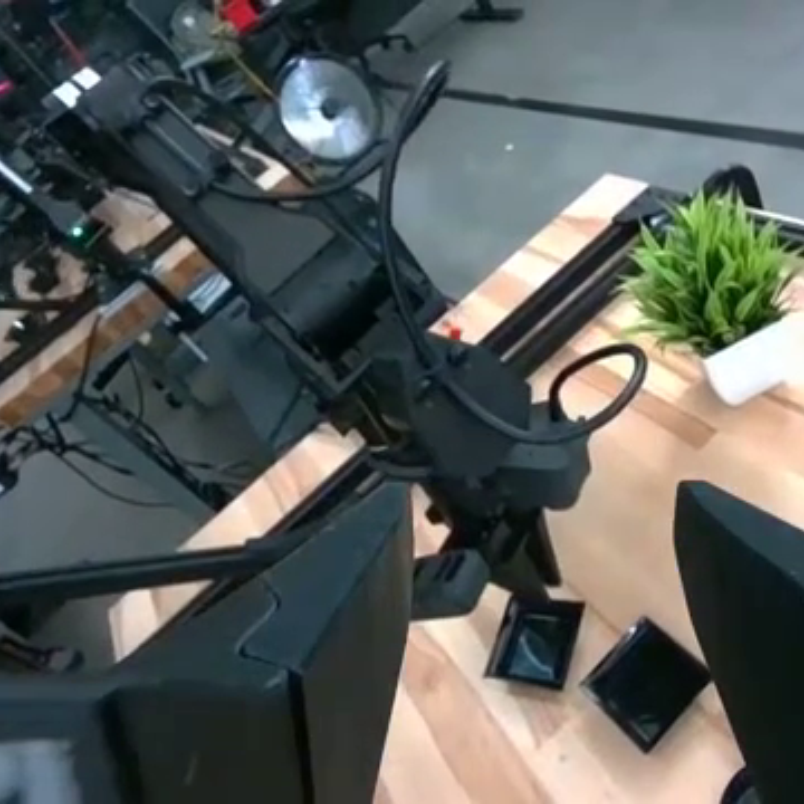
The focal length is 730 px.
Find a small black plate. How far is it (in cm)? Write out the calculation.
Pixel: (646, 680)
Opposite edges: (614, 718), (680, 645)
Size in the image = √((680 − 614)² + (718 − 645)²) = 98 px
Real size ≈ 6.0 cm
Distance from the camera = focal length × real size ÷ size in the image = 730 × 6.0 ÷ 98 = 44.7 cm
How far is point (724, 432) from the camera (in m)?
0.559
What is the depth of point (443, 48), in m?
4.576
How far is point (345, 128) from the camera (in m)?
3.604
